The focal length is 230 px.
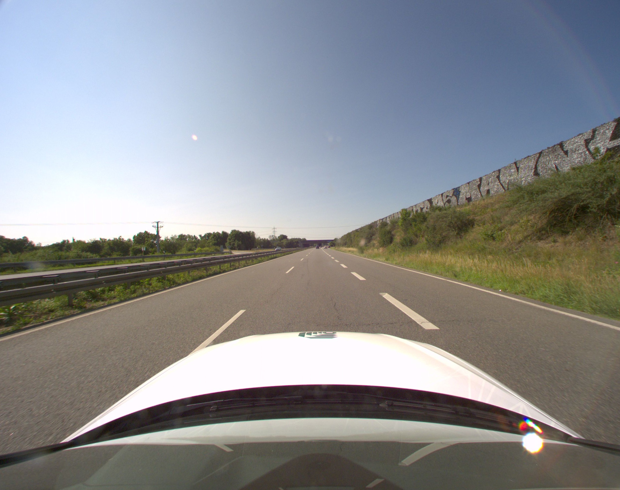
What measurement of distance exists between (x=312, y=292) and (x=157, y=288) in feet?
20.8

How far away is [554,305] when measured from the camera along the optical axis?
570cm

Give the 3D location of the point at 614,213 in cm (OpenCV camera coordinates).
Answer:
(1202, -120, 930)

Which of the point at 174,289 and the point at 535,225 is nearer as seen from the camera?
the point at 174,289

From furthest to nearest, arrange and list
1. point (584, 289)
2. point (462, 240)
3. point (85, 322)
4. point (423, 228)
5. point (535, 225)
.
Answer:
point (423, 228)
point (462, 240)
point (535, 225)
point (584, 289)
point (85, 322)

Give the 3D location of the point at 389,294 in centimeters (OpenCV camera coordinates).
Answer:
(229, 153, 712)

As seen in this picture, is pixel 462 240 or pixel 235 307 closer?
pixel 235 307

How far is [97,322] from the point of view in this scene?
4.99 metres

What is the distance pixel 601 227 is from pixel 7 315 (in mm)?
19115

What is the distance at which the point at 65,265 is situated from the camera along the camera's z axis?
74.4 ft

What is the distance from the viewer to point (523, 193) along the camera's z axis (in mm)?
11560

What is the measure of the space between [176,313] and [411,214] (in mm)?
30017

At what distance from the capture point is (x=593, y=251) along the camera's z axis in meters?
8.55

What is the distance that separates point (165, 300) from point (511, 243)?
1630cm

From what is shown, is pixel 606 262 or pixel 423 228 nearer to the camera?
pixel 606 262

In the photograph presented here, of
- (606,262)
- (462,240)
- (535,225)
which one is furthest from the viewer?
(462,240)

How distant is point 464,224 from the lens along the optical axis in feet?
63.7

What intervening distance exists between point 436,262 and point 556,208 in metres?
5.56

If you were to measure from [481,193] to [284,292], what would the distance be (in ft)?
72.2

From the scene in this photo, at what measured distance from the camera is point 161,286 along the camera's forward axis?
9515 millimetres

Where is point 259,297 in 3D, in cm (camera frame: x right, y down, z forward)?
(-169, 163, 713)

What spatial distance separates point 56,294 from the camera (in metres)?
5.86

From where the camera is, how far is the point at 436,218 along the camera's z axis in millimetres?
19902
